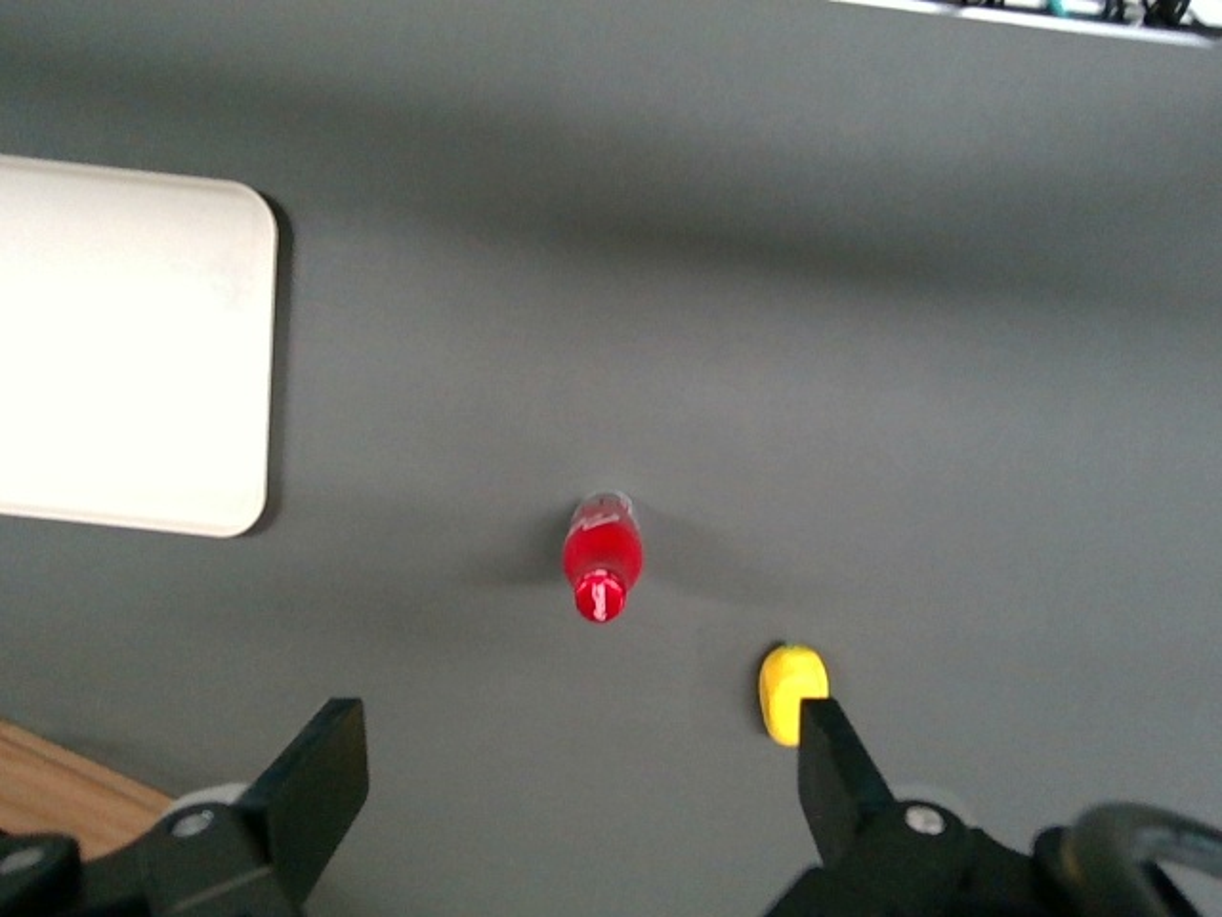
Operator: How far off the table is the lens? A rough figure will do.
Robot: ~57 cm
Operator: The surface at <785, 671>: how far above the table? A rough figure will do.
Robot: ~4 cm
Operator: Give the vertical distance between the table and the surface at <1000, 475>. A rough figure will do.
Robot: ~0 cm
